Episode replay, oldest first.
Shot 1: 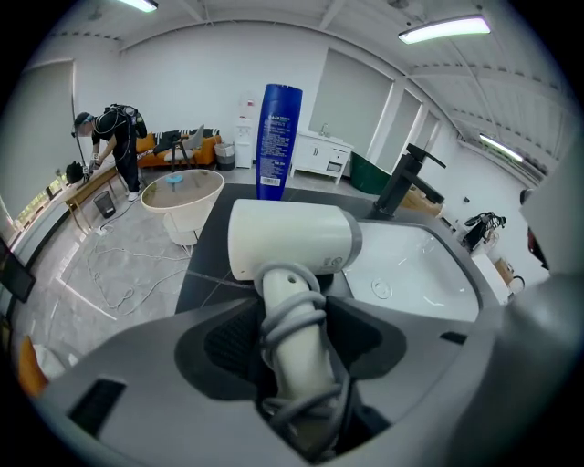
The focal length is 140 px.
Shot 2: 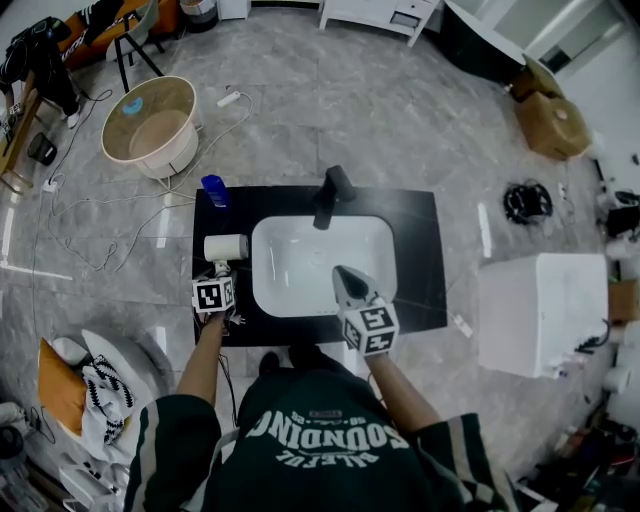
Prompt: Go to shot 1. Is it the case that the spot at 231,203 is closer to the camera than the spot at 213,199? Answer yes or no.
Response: Yes

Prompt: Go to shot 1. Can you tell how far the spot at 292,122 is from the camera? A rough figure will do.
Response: I'd estimate 152 millimetres.

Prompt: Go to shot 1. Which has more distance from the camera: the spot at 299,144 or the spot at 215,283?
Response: I think the spot at 299,144.

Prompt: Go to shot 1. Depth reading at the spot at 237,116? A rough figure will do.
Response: Around 1654 millimetres.

